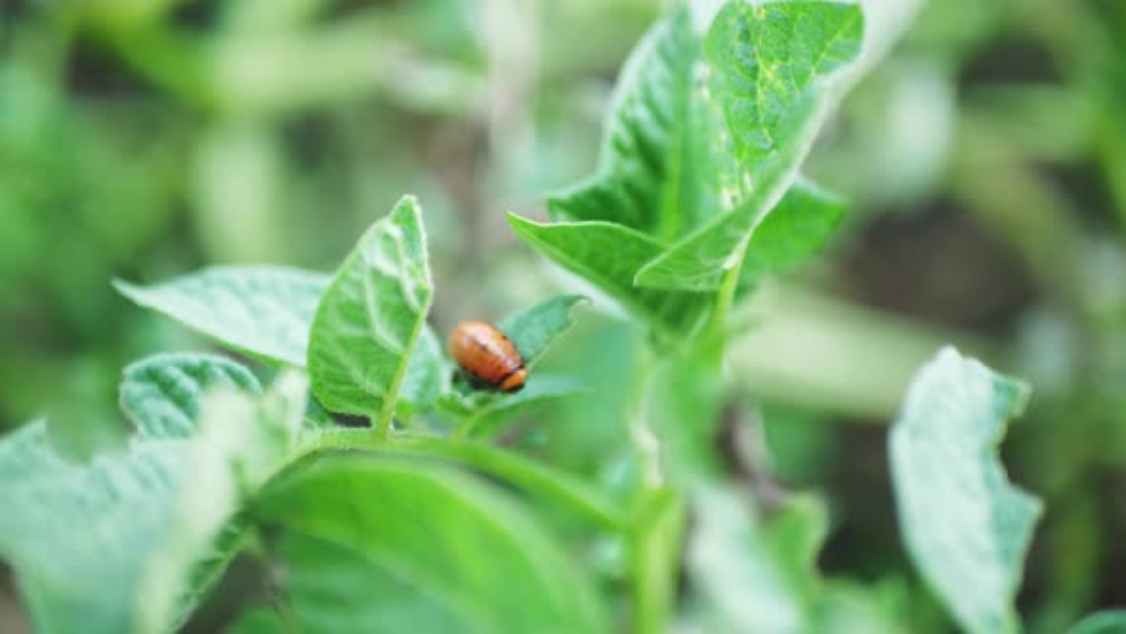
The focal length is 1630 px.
Comparing the beetle body segment and the broad green leaf seen at (373,317), the smaller distance from the camera belongs to the broad green leaf.
Measured in 3D, the distance from the beetle body segment seen at (487,356) to the broad green leaf seen at (373,317) is 29 millimetres.
The camera is separated from the green stem seen at (487,464) by 177 millimetres.
The Euclidean distance from the point at (953,491) to the green stem seen at (487,464) measures 49 millimetres.
The range from the camera to the point at (684,117) is 174 millimetres.
The distance between the lens and the point at (1004,394) is 164 millimetres.
